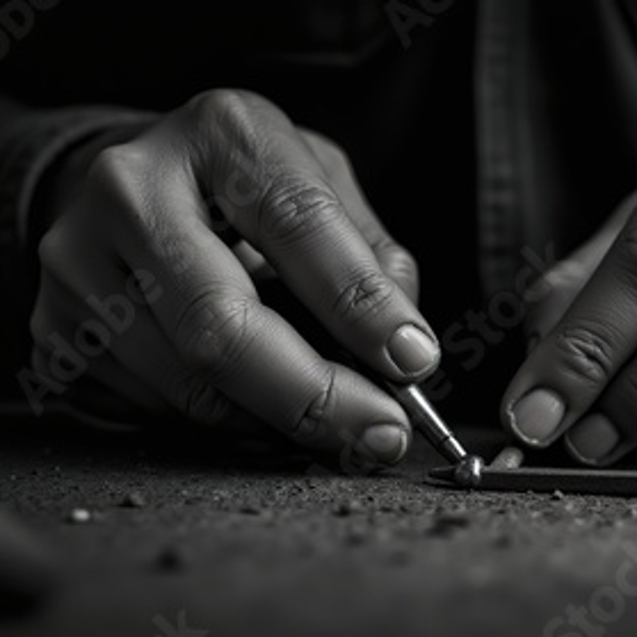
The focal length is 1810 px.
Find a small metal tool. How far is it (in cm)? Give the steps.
Position in the image: (437, 432)
Opposite edges: (391, 382), (478, 482)
Span in the image = √((478 − 391)² + (482 − 382)²) = 133 px
Physical span ≈ 3.0 cm
Distance from the camera = focal length × physical span ÷ span in the image = 1810 × 3.0 ÷ 133 = 40.8 cm
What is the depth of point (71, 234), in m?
0.42
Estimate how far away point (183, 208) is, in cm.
40.6
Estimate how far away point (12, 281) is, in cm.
48.6
